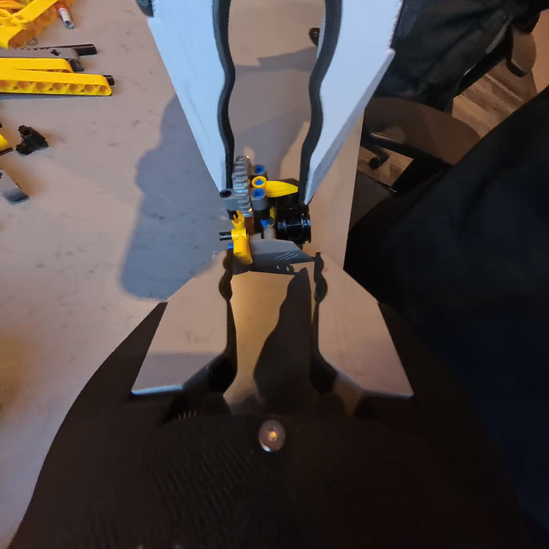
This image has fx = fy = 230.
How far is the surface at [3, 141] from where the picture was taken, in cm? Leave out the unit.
12.4

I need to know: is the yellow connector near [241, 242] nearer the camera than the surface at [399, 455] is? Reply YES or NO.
NO

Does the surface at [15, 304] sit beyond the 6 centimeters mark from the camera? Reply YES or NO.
YES

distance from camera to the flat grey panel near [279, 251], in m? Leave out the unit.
0.136

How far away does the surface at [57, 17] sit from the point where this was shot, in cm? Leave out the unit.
16.0

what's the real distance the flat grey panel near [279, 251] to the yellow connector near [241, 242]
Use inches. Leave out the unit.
0.9

